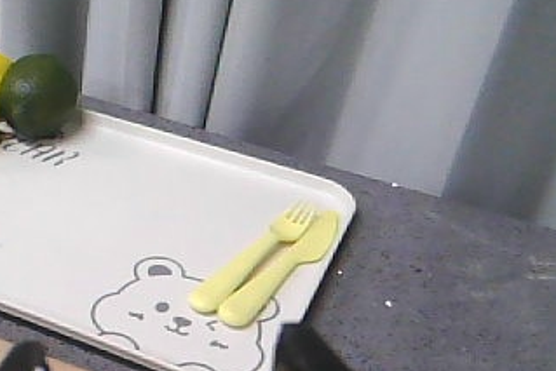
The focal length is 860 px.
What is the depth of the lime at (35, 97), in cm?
74.2
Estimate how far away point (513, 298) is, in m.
0.608
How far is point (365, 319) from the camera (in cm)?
57.3
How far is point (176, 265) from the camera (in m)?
0.600
